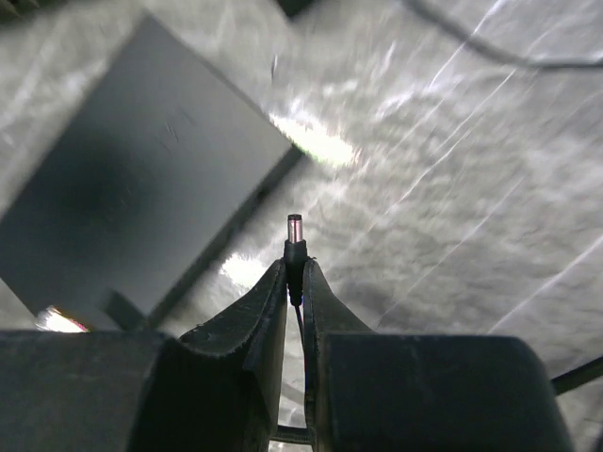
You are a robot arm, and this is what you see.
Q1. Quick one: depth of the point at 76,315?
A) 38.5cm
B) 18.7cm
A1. B

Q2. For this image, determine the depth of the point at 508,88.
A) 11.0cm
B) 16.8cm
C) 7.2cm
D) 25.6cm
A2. B

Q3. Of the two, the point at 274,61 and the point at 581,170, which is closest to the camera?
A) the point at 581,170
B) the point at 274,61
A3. A

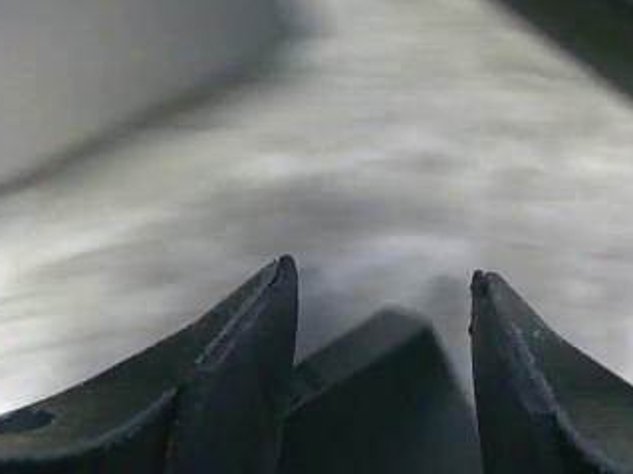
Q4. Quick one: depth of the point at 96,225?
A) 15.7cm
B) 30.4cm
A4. A

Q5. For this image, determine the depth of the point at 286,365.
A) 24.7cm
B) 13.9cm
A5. B

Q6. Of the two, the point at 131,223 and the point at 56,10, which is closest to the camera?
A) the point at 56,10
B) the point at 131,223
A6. A

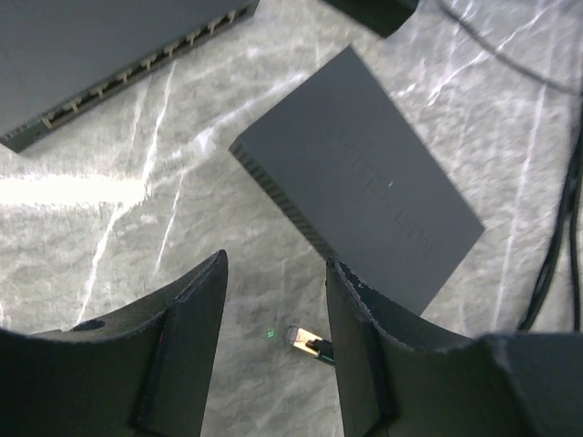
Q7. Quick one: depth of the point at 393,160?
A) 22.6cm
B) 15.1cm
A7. A

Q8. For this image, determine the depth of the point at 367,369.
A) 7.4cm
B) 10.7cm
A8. A

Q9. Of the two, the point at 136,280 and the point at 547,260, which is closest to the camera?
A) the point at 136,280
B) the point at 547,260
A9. A

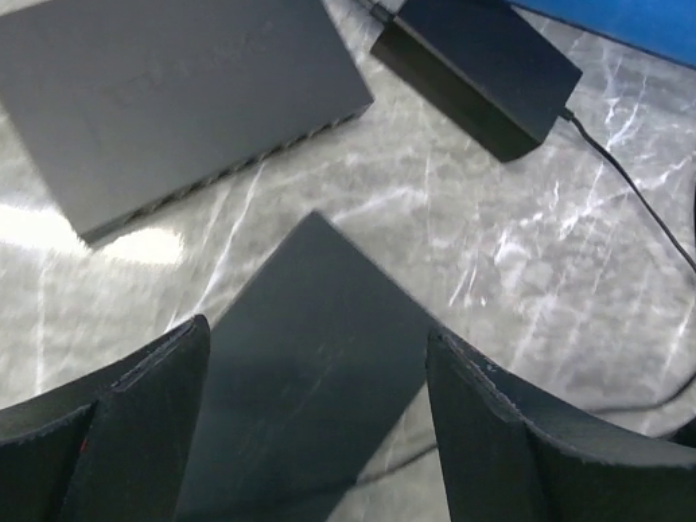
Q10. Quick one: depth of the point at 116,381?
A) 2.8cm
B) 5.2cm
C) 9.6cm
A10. C

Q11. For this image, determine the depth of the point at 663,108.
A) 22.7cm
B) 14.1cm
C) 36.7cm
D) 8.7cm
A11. C

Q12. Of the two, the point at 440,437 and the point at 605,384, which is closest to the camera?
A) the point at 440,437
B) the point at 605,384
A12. A

